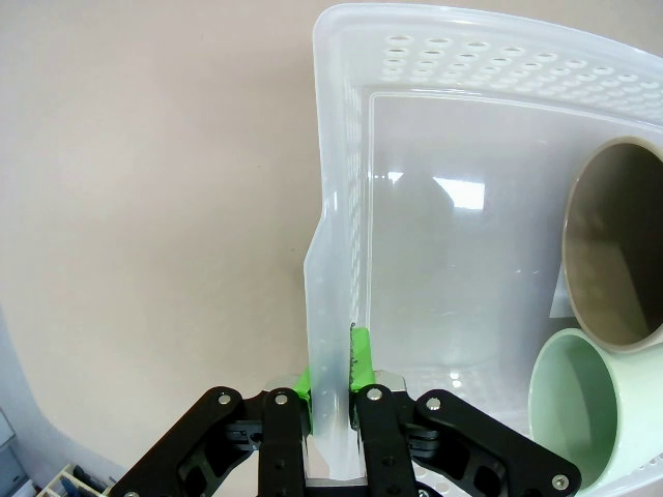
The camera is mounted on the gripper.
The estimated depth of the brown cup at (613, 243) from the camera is 17.5 cm.
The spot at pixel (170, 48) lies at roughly 20.3 cm from the camera.
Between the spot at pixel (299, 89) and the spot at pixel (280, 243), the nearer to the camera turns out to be the spot at pixel (299, 89).
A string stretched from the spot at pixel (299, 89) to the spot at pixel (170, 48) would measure 9.7 cm.
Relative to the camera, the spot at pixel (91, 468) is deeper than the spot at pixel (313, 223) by 19.0 cm.
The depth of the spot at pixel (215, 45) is 19.7 cm.
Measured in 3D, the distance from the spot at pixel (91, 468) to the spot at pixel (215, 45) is 57.1 cm.
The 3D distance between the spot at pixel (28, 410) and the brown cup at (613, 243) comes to 72.9 cm.
